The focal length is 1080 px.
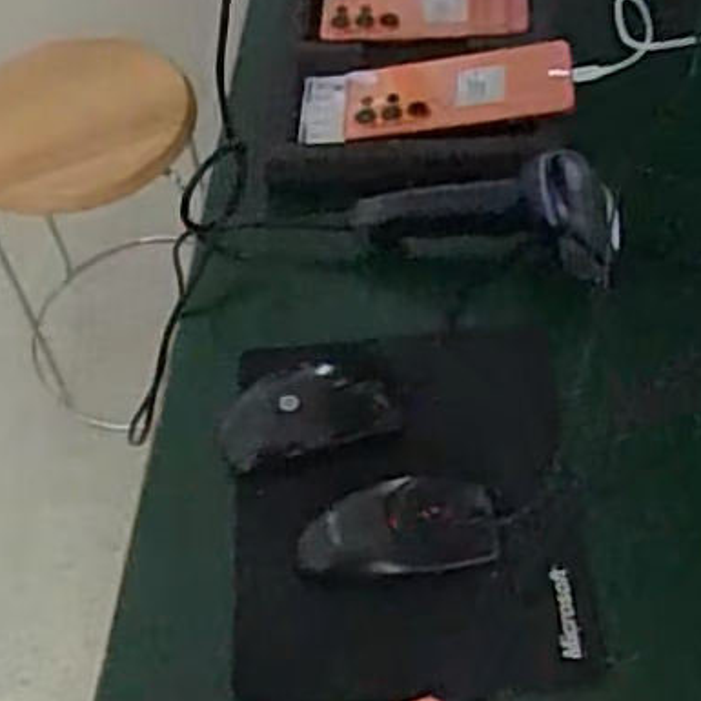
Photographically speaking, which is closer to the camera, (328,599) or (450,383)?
(328,599)

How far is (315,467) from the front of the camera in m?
0.631

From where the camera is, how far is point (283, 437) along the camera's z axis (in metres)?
0.640

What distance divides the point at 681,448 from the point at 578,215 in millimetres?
171

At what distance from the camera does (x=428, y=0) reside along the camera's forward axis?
89.4 cm

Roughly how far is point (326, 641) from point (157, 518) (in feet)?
0.432

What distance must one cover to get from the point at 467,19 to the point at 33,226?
1018 millimetres

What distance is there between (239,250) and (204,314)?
2.00 inches

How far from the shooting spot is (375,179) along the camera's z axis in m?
0.771

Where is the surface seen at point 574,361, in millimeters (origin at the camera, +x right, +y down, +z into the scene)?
(133, 6, 647)

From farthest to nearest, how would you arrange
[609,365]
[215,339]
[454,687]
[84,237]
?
[84,237] → [215,339] → [609,365] → [454,687]

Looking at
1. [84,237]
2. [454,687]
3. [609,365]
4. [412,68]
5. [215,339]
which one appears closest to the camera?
[454,687]

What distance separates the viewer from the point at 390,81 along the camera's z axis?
2.752ft

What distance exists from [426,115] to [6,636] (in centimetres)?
90.6

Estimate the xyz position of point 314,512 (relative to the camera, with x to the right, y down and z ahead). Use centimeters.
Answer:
(-2.1, 9.2, 61.6)

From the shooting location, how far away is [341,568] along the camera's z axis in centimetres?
59.9

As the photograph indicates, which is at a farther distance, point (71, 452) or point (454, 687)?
point (71, 452)

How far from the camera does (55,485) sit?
4.814ft

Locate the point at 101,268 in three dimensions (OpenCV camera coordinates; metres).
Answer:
(-0.380, -0.125, 1.641)

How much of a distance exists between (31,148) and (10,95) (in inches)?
3.65

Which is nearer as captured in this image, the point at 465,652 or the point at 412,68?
the point at 465,652

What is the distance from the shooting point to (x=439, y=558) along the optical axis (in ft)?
1.969

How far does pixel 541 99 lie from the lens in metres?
0.782
